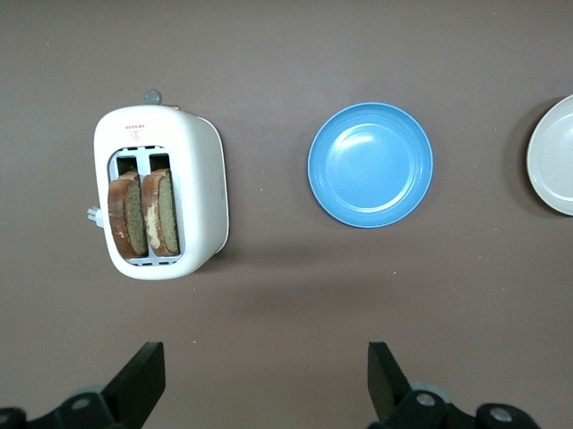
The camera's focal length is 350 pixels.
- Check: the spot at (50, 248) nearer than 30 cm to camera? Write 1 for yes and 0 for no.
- 0
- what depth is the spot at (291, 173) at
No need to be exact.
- 58 cm
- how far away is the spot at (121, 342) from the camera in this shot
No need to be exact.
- 63 cm
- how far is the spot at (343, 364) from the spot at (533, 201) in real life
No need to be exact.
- 43 cm
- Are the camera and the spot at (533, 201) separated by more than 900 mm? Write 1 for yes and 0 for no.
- 0
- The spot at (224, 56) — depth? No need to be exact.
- 55 cm
